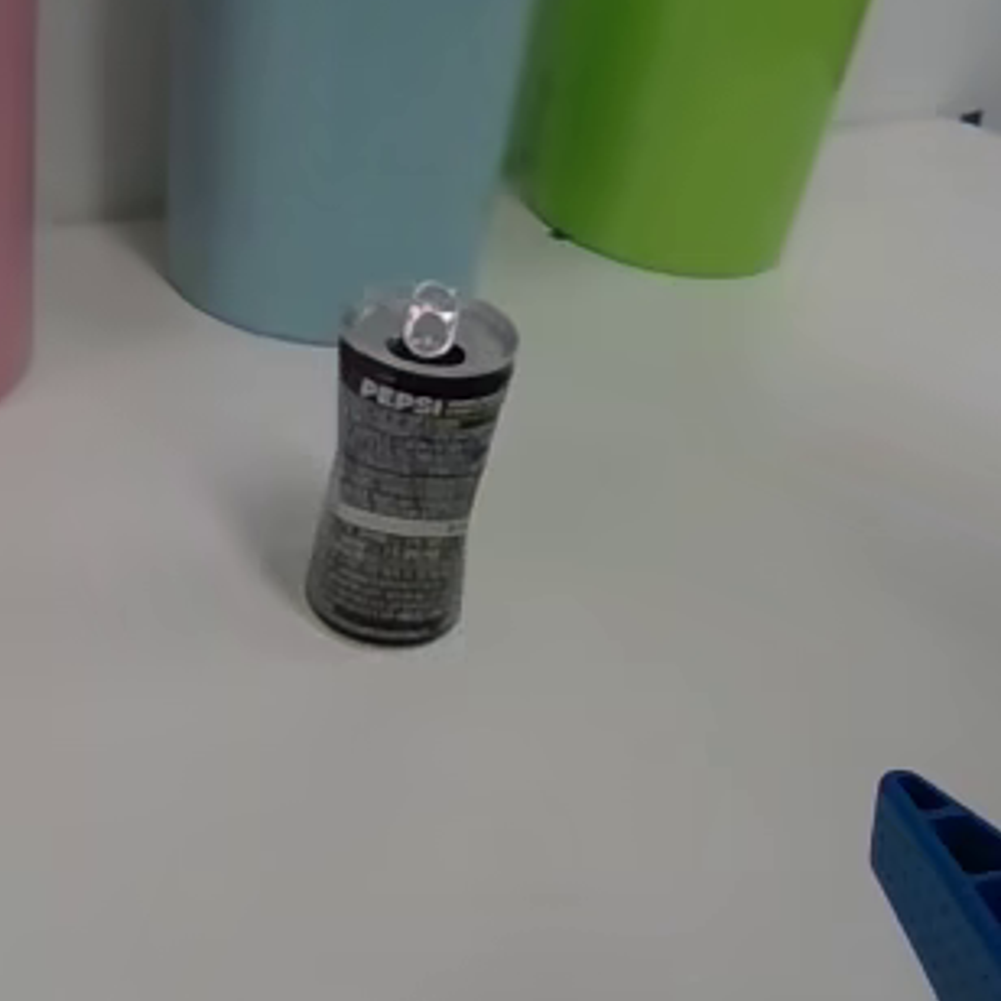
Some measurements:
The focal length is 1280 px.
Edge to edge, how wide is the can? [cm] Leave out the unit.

4.0

